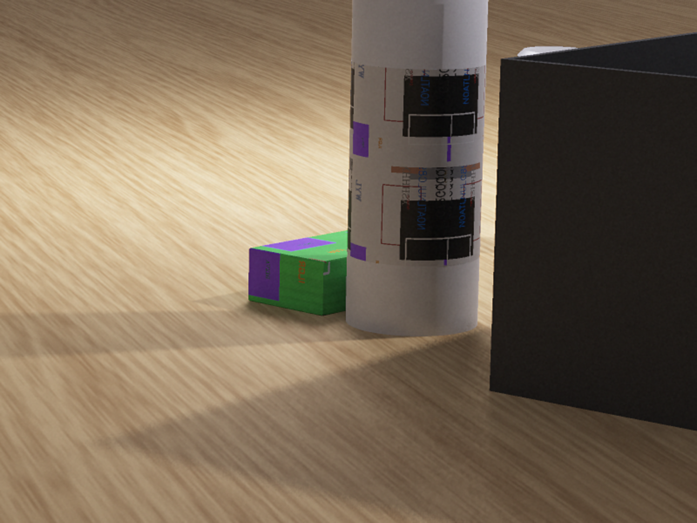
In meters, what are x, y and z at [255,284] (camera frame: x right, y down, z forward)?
(-0.055, 0.014, 1.430)

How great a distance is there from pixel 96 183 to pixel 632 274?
2.481 feet

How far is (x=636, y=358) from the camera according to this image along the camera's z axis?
117.8 cm

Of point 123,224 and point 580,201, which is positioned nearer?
point 580,201

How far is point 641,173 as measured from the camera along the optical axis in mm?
1161

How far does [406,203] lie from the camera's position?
133.8 centimetres

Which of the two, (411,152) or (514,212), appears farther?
(411,152)

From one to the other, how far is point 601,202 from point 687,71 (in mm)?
200

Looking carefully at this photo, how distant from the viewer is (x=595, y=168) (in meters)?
1.176

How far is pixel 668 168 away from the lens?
115.2cm

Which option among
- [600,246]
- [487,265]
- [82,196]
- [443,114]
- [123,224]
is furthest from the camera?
[82,196]

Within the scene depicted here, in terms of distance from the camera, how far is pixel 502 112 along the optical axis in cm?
120.4

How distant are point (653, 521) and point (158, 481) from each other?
217 mm

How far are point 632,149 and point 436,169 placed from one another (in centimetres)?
19.5

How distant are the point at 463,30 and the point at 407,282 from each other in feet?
0.471

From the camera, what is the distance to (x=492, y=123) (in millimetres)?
2236

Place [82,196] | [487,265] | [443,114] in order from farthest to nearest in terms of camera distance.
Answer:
[82,196] → [487,265] → [443,114]

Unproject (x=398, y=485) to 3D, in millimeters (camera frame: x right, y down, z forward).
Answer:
(22, 98, 1061)

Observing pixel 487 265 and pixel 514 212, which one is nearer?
pixel 514 212

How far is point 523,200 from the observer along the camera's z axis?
120.4cm

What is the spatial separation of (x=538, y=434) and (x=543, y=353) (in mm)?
70

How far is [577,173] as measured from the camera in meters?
1.183

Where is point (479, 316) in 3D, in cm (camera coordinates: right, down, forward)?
(7.6, 3.2, 140.7)
